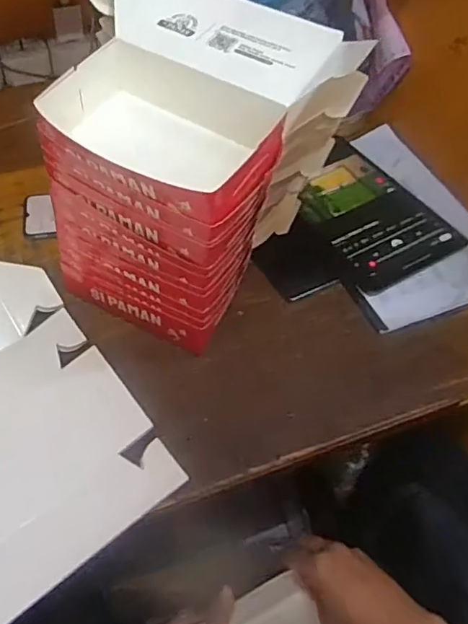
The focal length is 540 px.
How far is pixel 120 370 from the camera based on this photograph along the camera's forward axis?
1.882ft

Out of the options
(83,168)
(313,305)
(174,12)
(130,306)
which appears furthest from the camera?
(313,305)

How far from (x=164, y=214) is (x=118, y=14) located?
0.666 feet

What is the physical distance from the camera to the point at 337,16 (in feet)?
2.538

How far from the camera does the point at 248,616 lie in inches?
26.98

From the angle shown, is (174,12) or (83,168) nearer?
(83,168)

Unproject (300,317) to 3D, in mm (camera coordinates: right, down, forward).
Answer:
(70, -1, 642)

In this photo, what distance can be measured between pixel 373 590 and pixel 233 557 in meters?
0.562

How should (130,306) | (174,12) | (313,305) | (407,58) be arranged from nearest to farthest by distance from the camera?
(174,12)
(130,306)
(313,305)
(407,58)

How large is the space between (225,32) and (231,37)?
0.011m

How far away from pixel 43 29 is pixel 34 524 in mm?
734

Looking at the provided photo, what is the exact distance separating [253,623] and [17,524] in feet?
1.016

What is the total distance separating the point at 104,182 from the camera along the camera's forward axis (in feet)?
1.383

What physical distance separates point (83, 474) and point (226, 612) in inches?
8.78

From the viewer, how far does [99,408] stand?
1.801 feet

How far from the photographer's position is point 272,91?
432mm

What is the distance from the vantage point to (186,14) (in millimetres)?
479

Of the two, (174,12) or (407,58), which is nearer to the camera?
(174,12)

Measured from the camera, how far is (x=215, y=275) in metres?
0.492

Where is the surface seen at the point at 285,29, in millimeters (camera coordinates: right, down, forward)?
(46, -262, 475)

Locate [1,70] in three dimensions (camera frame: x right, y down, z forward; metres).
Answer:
(-0.387, -0.403, 0.808)

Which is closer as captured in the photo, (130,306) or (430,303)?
(130,306)

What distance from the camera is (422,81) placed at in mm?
716
